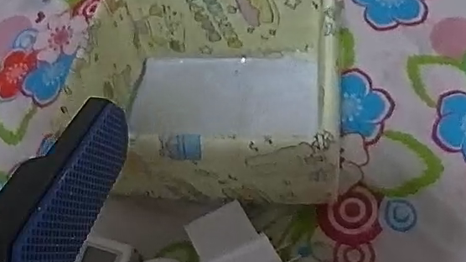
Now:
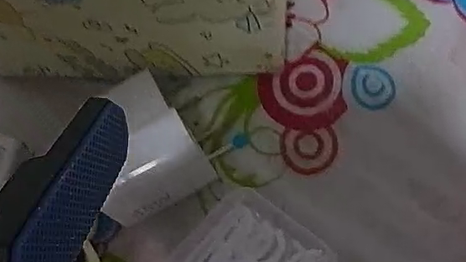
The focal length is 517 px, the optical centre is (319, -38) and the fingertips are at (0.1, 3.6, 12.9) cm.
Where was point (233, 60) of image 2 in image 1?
[302, 197]
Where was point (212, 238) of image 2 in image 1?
out of view
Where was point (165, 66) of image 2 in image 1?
[250, 198]
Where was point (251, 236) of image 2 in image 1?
out of view
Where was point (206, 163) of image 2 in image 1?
out of view
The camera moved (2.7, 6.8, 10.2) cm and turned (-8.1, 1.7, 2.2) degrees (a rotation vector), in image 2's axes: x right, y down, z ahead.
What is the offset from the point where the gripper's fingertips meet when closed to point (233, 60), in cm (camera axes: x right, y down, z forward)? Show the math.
Same point in image 1: (302, 197)
Lens distortion: large, but it mostly cancels out here
Corrected for the turn = (302, 197) rotated by (8.1, -1.7, -2.2) degrees = (295, 115)
Parallax in x = 295 - 233 = 62 px
Pixels from centre = 295 - 319 = -24 px
Depth = (focal length * move right - pixels from centre * move ahead) / parallax = (517 * 2.7 - (-24) * 10.2) / 62 = (1395.9 - (-244.8)) / 62 = 1640.7 / 62 = 26.5 cm
Right of the camera = (x - centre x) * depth / focal length = (233 - 319) * 26.5 / 517 = -4.4 cm
Down from the camera = (y - centre y) * depth / focal length = (60 - (-38)) * 26.5 / 517 = 5.0 cm
From the fingertips = (right, down, depth) - fingertips = (-4.4, 5.0, 26.5) - (0.1, 3.6, 12.9) = (-4.5, 1.4, 13.6) cm
If I closed now, would that point be between the fingertips? no
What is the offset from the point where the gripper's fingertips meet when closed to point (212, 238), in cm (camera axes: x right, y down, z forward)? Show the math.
Same point in image 1: out of view, so can't triangulate
Estimated depth ~ 20.9 cm
Right of the camera ~ -4.9 cm
Down from the camera ~ 12.6 cm
From the fingertips = (right, down, depth) - fingertips = (-4.9, 12.6, 20.9) - (0.1, 3.6, 12.9) = (-5.0, 9.0, 8.0) cm
If I closed now, would that point be between the fingertips? no
